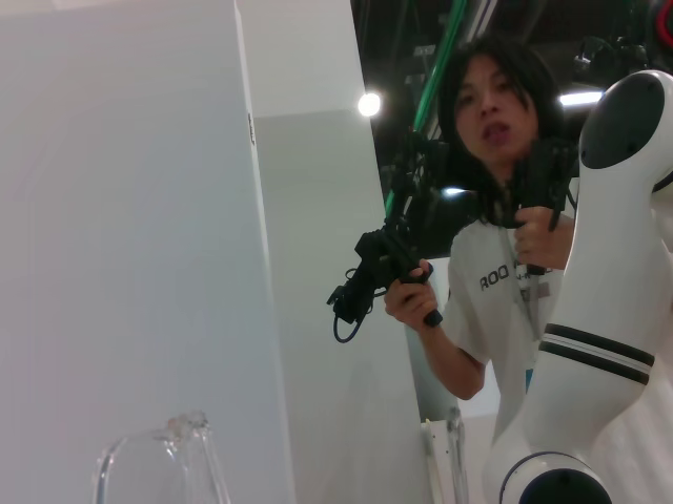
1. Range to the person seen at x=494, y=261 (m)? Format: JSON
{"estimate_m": 1.122}
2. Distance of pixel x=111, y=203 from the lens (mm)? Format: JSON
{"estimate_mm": 795}
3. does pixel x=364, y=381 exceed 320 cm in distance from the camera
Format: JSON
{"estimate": false}
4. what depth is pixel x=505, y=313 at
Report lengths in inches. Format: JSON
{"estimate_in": 42.7}
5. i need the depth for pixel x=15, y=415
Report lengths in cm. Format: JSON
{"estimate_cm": 71.5}
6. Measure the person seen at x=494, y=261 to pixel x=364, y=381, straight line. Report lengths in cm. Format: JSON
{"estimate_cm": 73.8}
